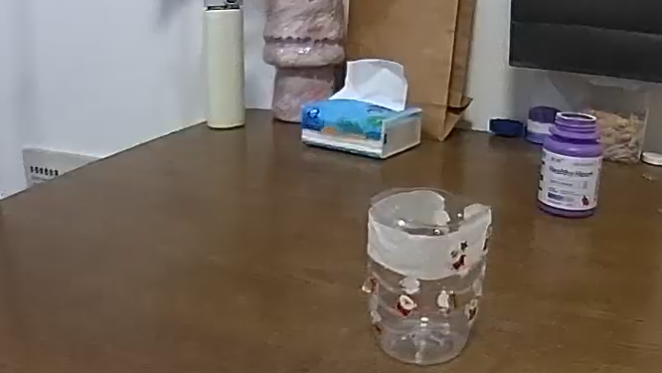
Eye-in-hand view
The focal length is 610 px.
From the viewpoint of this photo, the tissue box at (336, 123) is 77.9 centimeters away.
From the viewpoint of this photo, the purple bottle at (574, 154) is 56.8 centimeters away.
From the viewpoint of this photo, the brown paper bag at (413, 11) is 86.0 centimeters away.
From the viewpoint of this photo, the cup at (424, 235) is 32.5 centimeters away.
